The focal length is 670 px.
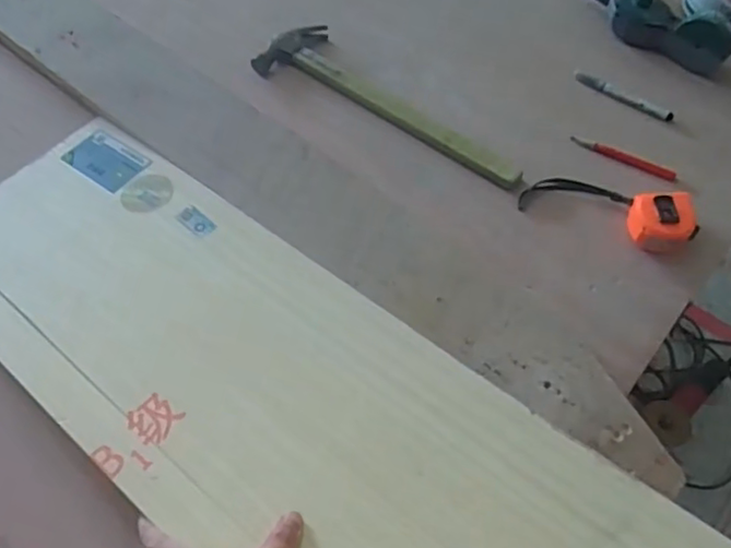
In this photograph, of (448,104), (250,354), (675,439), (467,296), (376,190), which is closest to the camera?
(250,354)

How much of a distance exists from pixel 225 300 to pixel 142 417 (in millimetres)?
131

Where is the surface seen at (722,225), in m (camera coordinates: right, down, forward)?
(0.388, -0.053, 0.732)

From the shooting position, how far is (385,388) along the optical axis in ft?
1.92

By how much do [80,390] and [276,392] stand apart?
0.596 feet

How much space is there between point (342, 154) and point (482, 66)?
0.23m

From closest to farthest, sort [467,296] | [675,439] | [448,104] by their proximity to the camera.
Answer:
[467,296]
[448,104]
[675,439]

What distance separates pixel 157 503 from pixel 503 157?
0.52m

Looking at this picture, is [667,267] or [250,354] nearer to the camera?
[250,354]

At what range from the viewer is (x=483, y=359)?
0.64 m

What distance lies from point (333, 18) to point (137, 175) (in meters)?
0.37

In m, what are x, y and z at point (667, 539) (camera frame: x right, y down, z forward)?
(0.218, 0.193, 0.488)

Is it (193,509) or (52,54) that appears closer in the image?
(193,509)

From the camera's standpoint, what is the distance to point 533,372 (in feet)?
2.07

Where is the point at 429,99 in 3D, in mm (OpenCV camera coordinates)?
(80, -216, 836)

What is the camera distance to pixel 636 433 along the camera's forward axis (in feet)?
1.96

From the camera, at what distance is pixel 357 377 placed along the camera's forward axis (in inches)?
23.34

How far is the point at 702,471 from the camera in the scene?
1339 mm

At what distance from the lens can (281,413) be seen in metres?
0.58

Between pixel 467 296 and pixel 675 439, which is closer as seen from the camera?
pixel 467 296

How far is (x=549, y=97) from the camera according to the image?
0.84 metres

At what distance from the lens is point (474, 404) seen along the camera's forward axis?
56.8cm

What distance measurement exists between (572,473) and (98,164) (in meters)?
0.60
